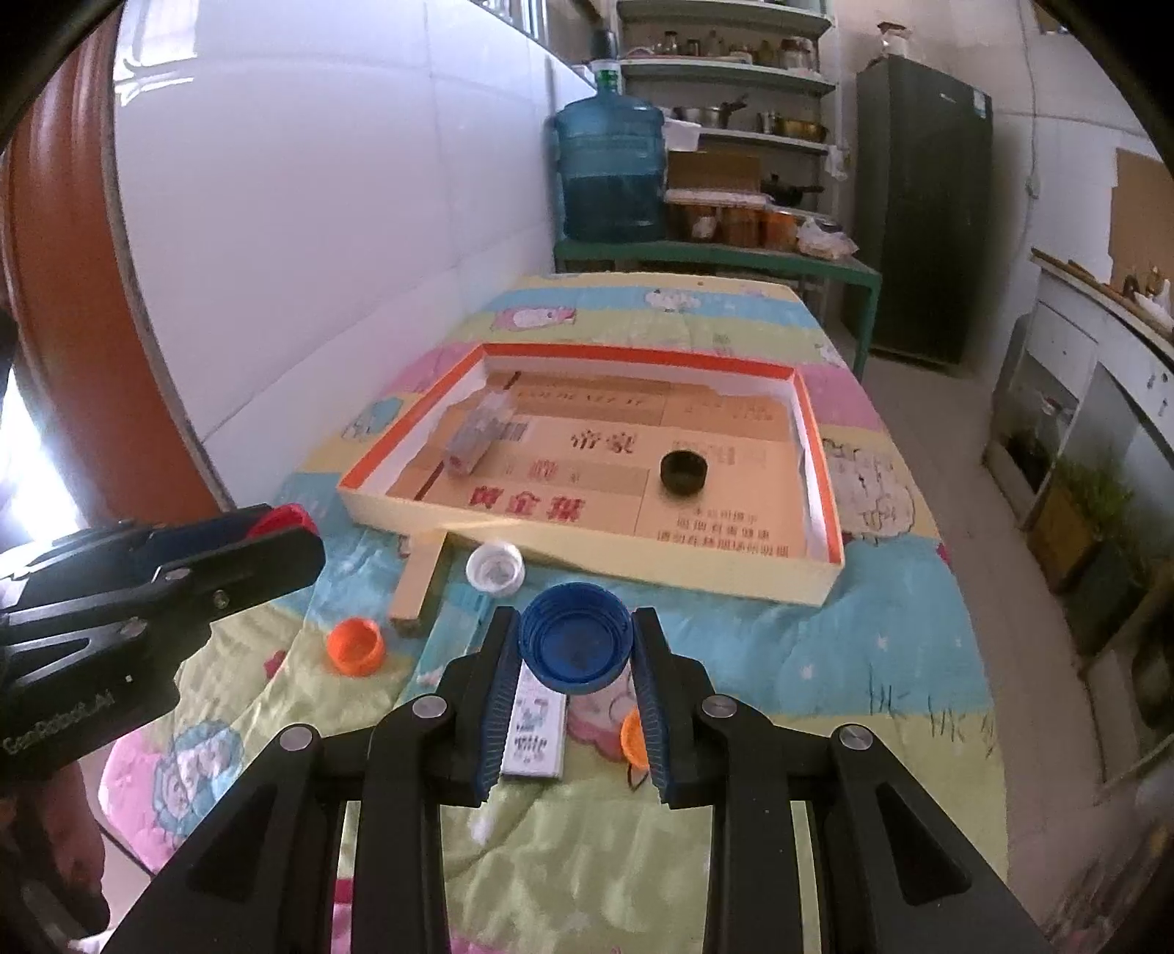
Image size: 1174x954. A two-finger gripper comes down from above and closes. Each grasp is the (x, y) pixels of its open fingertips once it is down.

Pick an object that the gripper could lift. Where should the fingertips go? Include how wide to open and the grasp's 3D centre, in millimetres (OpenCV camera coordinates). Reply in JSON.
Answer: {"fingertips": [[345, 600], [374, 712]], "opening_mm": 77, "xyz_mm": [-116, 77, 207]}

